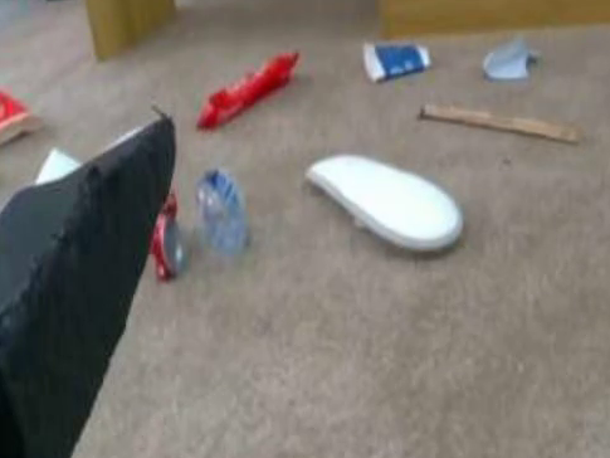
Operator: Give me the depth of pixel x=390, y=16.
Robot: Approximately 127.5 cm.
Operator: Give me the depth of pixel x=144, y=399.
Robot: Approximately 59.9 cm.
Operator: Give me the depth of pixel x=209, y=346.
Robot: Approximately 63.9 cm.
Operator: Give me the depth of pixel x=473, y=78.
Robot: Approximately 105.9 cm.
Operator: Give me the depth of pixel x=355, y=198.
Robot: Approximately 74.3 cm.
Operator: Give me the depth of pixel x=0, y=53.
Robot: Approximately 169.1 cm.
